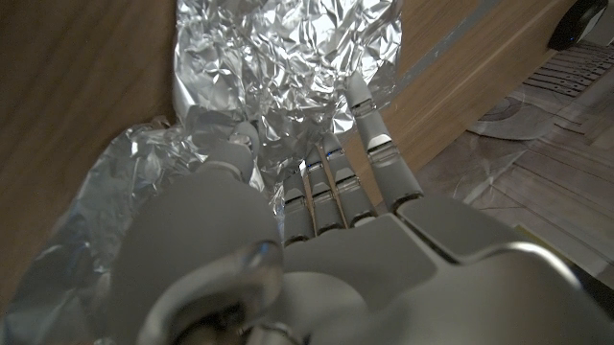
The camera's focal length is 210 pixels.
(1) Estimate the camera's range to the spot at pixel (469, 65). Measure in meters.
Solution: Roughly 0.287 m.
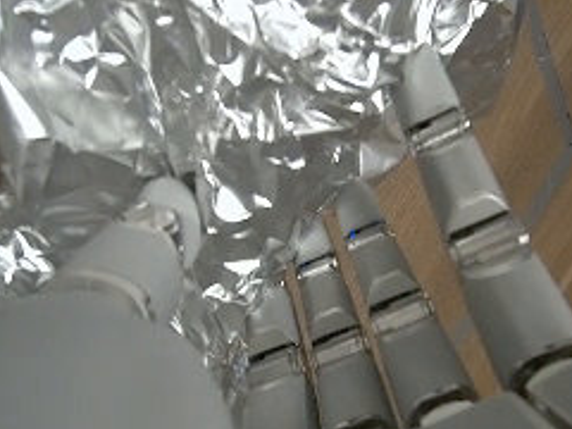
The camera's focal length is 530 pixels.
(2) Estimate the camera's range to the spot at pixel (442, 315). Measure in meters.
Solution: Roughly 0.421 m.
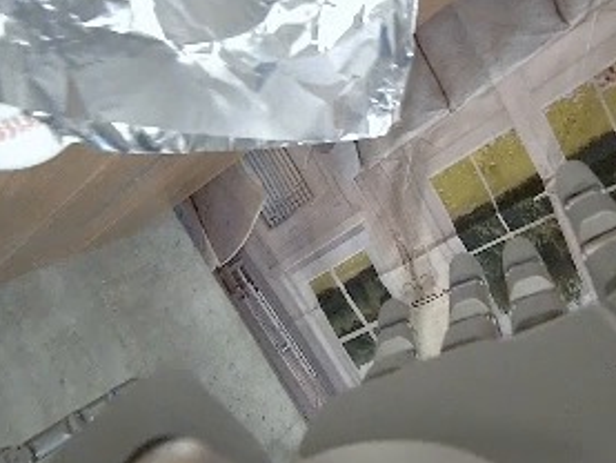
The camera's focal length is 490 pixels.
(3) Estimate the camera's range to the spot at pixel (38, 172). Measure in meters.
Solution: Roughly 0.523 m.
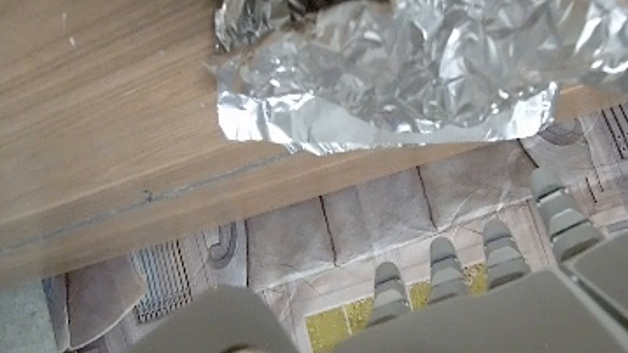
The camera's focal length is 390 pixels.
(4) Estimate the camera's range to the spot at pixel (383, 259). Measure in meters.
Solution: Roughly 0.646 m.
